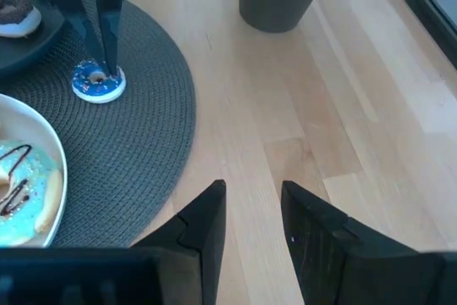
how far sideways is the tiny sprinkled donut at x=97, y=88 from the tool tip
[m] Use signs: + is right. -0.136
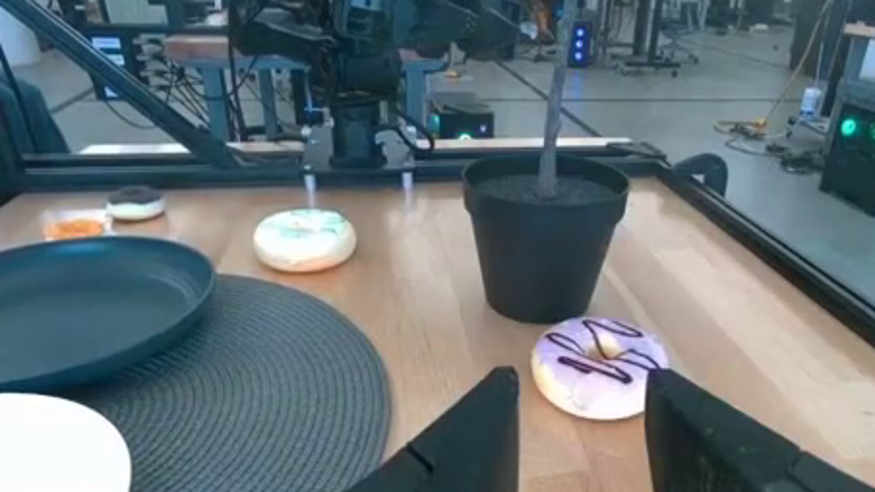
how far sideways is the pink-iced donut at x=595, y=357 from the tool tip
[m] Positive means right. +0.034
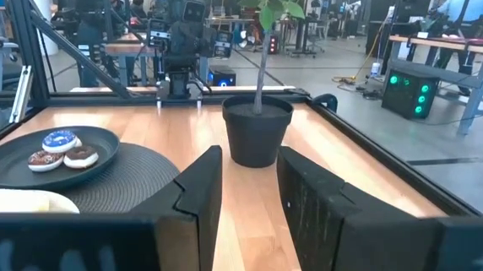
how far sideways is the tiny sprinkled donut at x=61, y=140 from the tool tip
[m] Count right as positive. -0.271
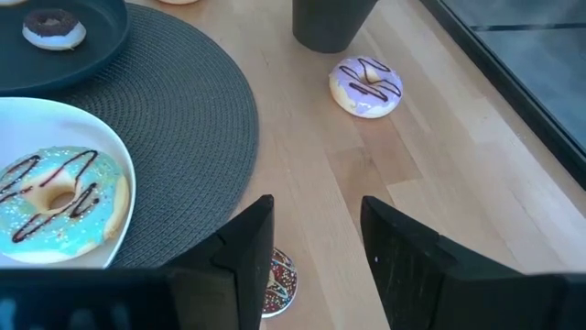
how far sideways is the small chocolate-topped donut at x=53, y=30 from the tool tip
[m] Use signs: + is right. -0.245
